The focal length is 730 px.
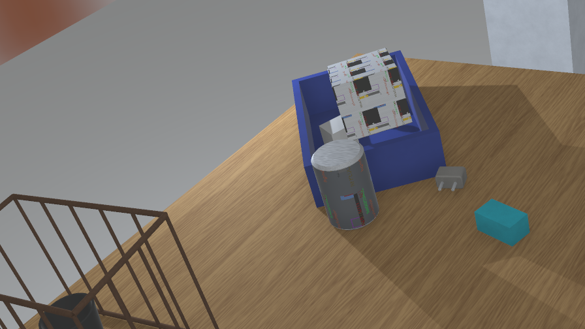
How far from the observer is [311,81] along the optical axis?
1.309 meters

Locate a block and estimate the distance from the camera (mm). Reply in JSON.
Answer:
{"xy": [502, 222], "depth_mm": 914}

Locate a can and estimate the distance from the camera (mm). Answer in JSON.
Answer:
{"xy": [345, 184], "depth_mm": 987}

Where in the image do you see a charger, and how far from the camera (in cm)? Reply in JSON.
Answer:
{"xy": [450, 177], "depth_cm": 103.8}

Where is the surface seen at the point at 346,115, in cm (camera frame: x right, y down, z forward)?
(8.0, -7.3, 108.7)

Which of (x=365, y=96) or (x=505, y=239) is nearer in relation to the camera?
(x=505, y=239)

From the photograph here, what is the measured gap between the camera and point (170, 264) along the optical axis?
1082 millimetres

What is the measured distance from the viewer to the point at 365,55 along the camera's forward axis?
3.840ft

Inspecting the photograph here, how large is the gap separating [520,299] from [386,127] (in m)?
0.350

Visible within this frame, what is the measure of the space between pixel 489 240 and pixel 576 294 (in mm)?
140

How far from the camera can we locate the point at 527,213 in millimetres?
962

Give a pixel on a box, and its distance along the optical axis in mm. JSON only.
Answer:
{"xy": [369, 94], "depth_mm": 1076}

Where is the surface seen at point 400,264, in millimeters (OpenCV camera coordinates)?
(139, 129, 945)

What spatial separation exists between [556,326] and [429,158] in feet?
1.116

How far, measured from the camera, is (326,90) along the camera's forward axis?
1319 mm

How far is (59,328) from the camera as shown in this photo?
0.952m

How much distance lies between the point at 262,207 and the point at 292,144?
0.178 metres

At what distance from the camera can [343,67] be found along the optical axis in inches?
45.15

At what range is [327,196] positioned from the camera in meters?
1.010

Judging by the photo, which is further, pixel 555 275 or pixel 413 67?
pixel 413 67

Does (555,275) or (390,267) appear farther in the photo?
(390,267)
